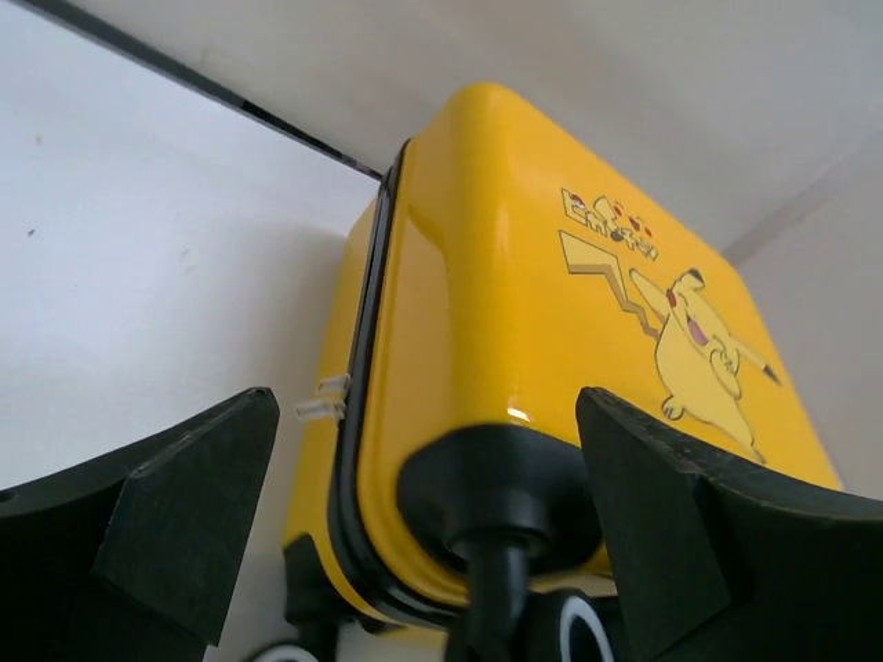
Q1. What is the remaining forward travel for the fingers to reach the luggage seen at (526, 317)? A rough figure will do.
A1. 94 mm

Q2. Give the depth of the wheel mount seen at (490, 497) relative to the camera. A rough figure will do.
A2. 206 mm

Q3. Quick one: lateral offset from the jaws to the luggage seen at (526, 317)? A rough figure will do.
A3. 46 mm right

Q4. Does the hand's line of travel pass the wheel mount seen at (490, 497) at a distance of 30 mm or less? (yes/no)
A4. No

